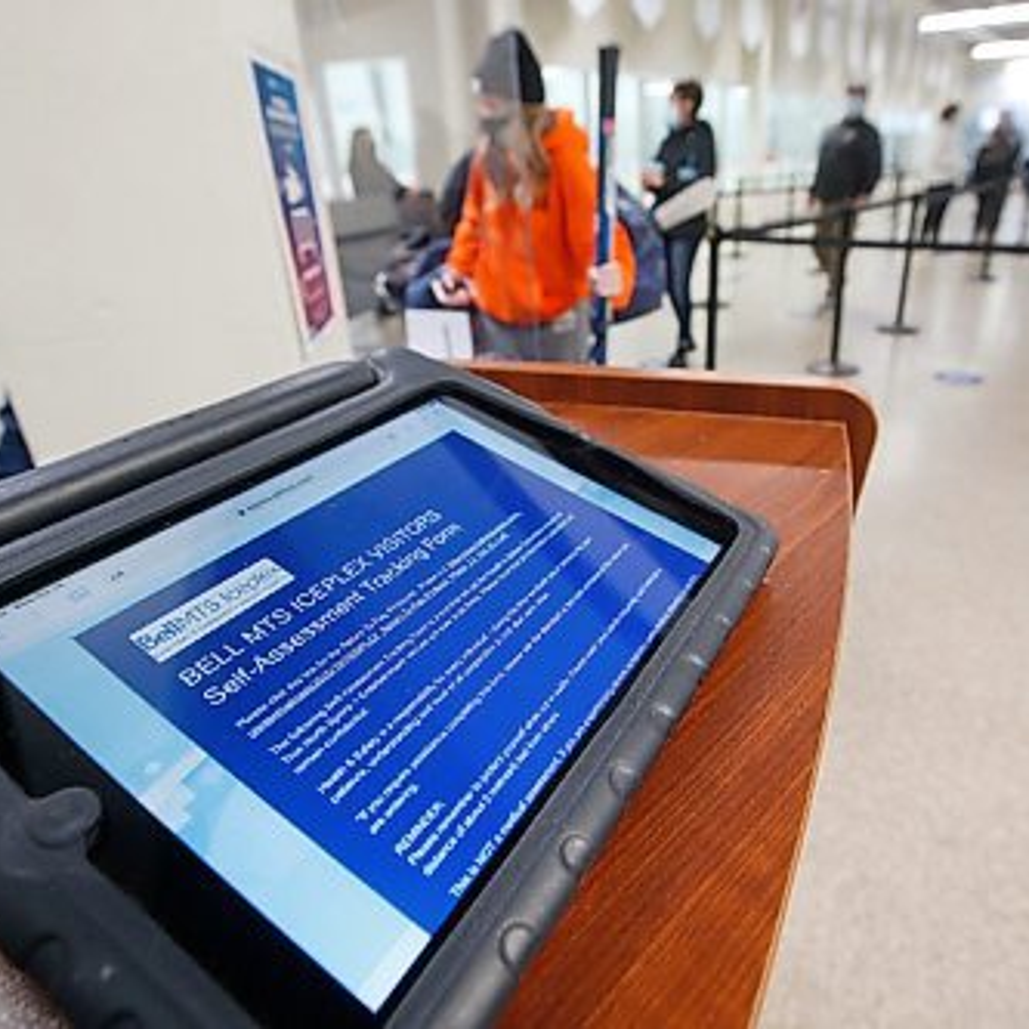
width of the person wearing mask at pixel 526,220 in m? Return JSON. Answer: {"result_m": 0.54}
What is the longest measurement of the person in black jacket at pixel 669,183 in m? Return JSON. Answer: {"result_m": 1.46}
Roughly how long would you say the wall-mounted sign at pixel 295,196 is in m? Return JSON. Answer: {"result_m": 0.74}
